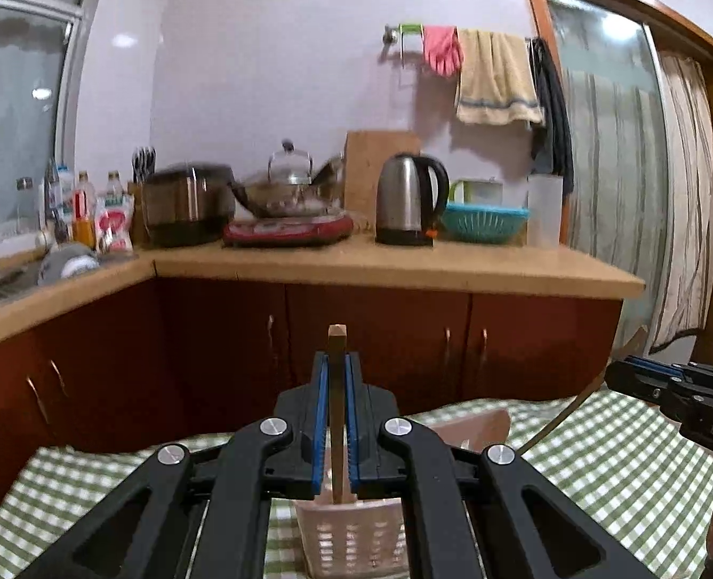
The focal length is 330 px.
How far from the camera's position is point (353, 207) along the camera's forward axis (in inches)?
42.46

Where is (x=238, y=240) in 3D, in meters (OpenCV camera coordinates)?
(-0.286, -0.120, 0.759)

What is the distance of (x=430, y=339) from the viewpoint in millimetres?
625

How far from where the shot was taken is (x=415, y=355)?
2.098 feet

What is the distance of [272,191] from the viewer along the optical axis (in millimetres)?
776

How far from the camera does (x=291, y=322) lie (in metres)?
0.665

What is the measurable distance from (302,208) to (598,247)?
1.313 meters

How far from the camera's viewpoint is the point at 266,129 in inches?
43.49

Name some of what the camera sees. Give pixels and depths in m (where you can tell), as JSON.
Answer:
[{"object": "counter", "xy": [390, 268], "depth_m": 0.590}, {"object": "pink perforated utensil holder", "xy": [352, 540], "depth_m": 0.182}, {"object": "green checked tablecloth", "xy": [603, 450]}, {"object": "door", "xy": [624, 151]}, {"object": "red cooker", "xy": [289, 228], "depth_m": 0.746}, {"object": "wooden chopstick", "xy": [336, 407]}]

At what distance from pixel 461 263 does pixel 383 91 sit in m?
0.753

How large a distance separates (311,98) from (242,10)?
58.8 cm

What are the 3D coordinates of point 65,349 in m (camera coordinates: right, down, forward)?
(-0.543, 0.118, 0.430)

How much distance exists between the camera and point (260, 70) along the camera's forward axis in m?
1.039

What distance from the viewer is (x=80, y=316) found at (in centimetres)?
47.5

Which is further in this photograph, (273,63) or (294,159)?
(273,63)

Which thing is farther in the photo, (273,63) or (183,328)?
(273,63)

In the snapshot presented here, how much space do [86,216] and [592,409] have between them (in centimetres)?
136.9

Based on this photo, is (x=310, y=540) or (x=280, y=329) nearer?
(x=310, y=540)
